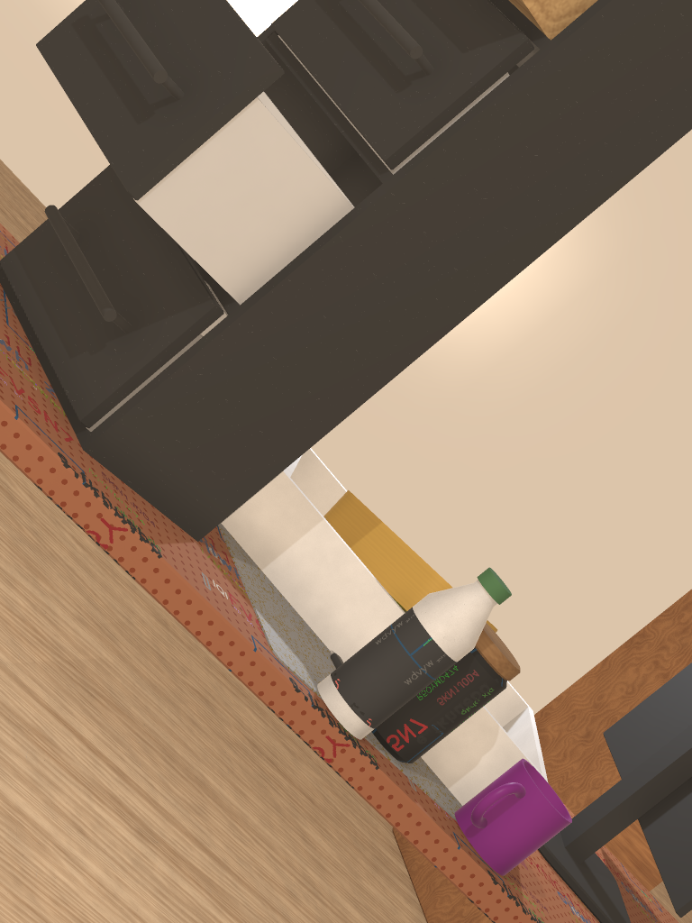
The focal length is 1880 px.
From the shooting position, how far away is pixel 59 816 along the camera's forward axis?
2658 millimetres

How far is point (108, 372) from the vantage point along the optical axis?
1.501 m

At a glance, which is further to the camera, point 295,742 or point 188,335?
point 295,742

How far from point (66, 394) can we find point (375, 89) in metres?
0.348

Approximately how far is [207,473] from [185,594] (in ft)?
0.411

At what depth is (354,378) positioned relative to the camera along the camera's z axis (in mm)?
1558

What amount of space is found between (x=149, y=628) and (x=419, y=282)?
2279mm

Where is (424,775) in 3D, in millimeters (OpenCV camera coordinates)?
(71, 284, 1705)

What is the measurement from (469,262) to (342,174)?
25.5 cm

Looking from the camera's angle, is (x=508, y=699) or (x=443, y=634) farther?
(x=508, y=699)

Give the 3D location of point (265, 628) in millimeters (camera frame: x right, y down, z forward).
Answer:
(-68, 140, 1580)

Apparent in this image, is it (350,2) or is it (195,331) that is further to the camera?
(350,2)

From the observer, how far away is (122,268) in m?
1.559

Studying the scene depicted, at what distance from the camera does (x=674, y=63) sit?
4.885 feet

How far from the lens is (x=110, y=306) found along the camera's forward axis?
1487 mm

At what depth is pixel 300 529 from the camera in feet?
5.661

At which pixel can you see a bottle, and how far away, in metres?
[410, 653], 1.558 metres

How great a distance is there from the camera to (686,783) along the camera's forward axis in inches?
78.23
